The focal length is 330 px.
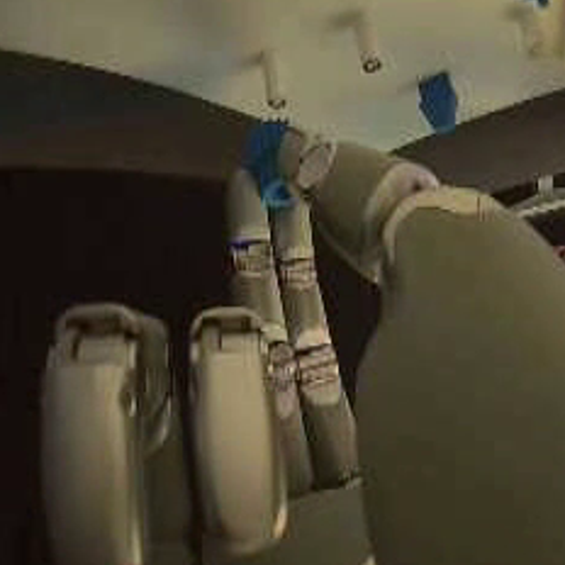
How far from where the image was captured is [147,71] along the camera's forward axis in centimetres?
12.6

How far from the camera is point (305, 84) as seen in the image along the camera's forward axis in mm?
159

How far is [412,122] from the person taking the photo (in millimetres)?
218

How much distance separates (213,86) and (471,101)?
17.0cm

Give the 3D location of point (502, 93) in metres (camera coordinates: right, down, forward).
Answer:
(0.145, -0.108, 0.177)

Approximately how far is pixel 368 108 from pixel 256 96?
7.4 cm

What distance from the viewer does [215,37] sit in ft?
0.38

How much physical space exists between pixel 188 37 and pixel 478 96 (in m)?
0.18

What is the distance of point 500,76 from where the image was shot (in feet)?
0.52

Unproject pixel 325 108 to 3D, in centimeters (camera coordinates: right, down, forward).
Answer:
(2.2, -8.3, 18.5)

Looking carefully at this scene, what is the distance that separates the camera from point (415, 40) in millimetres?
130

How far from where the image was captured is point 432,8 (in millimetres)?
109

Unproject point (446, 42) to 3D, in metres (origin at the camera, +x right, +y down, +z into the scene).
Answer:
(0.075, -0.097, 0.131)

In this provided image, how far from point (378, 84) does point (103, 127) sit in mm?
155

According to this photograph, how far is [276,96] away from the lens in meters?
0.13

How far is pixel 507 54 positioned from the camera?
0.14m
